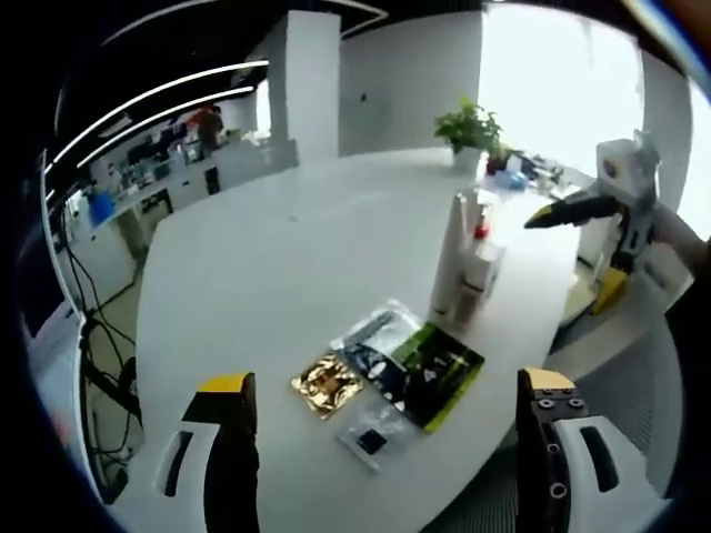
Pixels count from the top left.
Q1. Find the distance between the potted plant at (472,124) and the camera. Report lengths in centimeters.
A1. 85.4 cm.

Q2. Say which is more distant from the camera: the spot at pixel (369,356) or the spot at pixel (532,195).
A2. The spot at pixel (532,195).

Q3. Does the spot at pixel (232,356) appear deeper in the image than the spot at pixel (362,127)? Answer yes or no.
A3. No.

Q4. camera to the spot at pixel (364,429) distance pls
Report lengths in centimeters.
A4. 19.8 cm.

